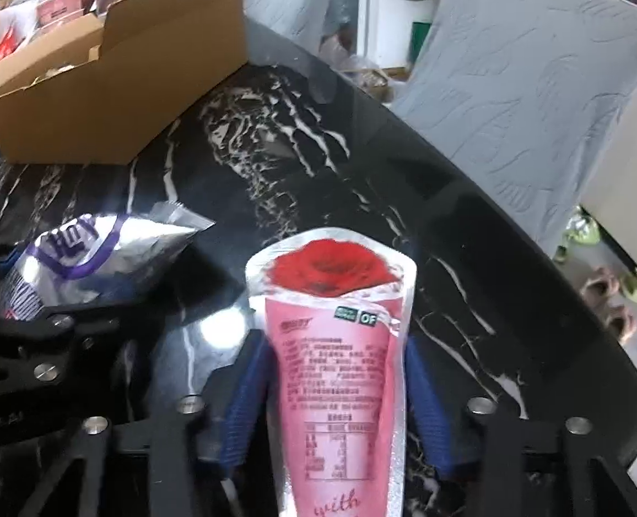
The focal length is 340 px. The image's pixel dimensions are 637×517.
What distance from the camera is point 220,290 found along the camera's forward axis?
0.485ft

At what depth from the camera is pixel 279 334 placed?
11.9 centimetres

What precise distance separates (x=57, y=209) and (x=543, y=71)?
59.9 cm

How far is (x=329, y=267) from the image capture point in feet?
0.45

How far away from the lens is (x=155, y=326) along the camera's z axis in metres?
0.14

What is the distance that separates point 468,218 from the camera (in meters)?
0.17

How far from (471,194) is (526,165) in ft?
1.06

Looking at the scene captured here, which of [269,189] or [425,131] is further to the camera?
[425,131]

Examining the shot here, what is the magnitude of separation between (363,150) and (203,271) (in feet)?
0.43

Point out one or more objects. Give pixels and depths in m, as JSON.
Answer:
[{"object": "pink rose pack", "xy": [339, 370], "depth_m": 0.106}]

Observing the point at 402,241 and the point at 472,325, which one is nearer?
the point at 472,325

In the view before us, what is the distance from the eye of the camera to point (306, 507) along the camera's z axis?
3.22 inches

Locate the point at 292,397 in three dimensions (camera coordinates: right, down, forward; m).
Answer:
(-0.009, 0.045, 0.104)

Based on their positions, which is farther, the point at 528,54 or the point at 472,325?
the point at 528,54

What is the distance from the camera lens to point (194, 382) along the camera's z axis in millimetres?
119

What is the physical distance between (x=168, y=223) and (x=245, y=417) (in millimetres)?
85

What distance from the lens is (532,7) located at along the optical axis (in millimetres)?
348

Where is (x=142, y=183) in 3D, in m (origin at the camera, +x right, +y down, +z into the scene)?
(-0.120, -0.050, 0.204)
